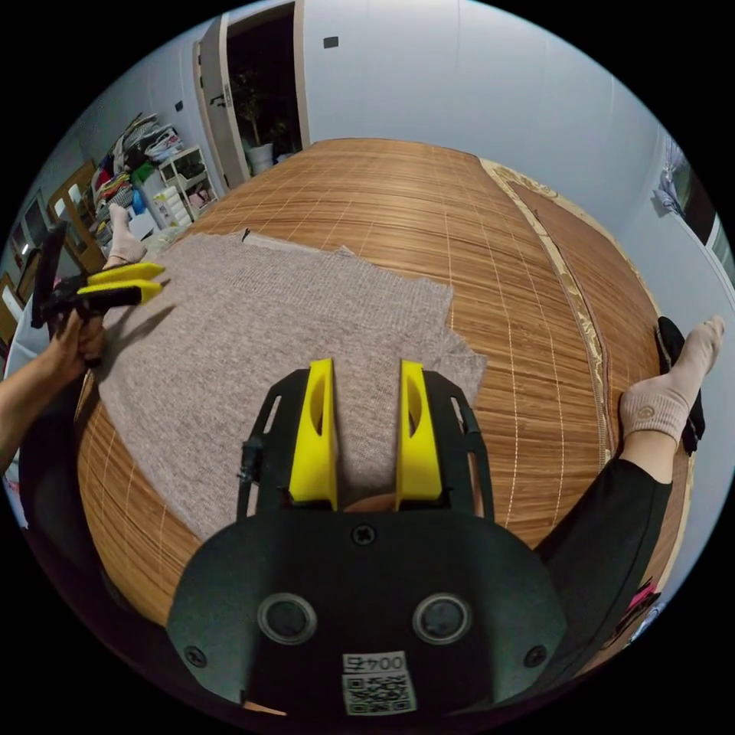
Could you estimate how far point <256, 223> is from the camera? Roughly is fine.
343 millimetres.
What's the camera's distance to point <391, 272>? Roughly is fine.
275 millimetres.
Can you see whether point <486, 261> or point <421, 354> is farther from the camera?
Point <486, 261>.
Could you estimate how far point <488, 294> is from the camera? Roughly is fine.
263 millimetres.
Give me the range from the camera to point <361, 455>. Roughly is fine.
170 millimetres.
From where this photo was taken, how far away is point <452, 308>? Roughly is fine.
249 millimetres.
Please determine how far apart point <256, 223> and point <452, 308> are. Roughly is fine.
421 millimetres.
Next, the distance between point <488, 294> and point <391, 272>. Roughly is fine.
141 millimetres.
